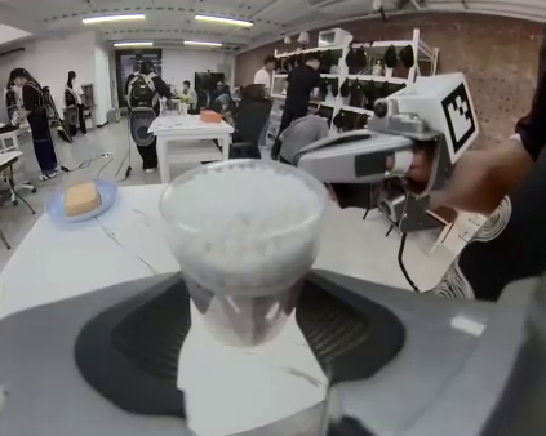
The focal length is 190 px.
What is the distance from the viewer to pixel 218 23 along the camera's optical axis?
10.752ft

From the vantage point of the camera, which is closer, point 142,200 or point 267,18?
point 142,200

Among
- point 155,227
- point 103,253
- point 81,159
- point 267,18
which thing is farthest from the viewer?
point 267,18

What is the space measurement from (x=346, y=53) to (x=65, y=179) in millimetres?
4204

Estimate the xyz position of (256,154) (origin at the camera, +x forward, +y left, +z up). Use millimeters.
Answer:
(1760, 149, 601)

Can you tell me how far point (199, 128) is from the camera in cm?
129.1

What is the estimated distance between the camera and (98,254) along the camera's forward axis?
0.35 meters

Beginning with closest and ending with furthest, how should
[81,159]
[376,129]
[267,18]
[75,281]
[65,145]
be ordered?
[376,129]
[75,281]
[81,159]
[65,145]
[267,18]

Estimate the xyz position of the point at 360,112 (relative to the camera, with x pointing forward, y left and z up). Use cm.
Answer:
(220.3, -117.0, 128.1)

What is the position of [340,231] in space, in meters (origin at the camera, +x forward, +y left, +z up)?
(1.861, -0.632, -0.136)

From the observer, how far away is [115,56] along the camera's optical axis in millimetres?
3325

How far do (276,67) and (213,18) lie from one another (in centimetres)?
167.4

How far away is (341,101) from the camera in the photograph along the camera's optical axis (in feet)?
7.84

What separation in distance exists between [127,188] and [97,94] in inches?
231.03

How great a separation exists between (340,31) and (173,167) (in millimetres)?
3057

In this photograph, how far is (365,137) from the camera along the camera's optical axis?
200 mm

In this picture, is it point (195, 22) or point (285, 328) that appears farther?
point (195, 22)

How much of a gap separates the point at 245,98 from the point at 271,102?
28.2 centimetres

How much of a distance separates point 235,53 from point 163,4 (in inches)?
108.77

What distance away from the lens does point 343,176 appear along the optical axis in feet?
0.53

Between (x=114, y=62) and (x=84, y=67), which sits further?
(x=114, y=62)

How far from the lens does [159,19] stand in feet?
8.60

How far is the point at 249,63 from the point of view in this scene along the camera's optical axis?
441.9 cm
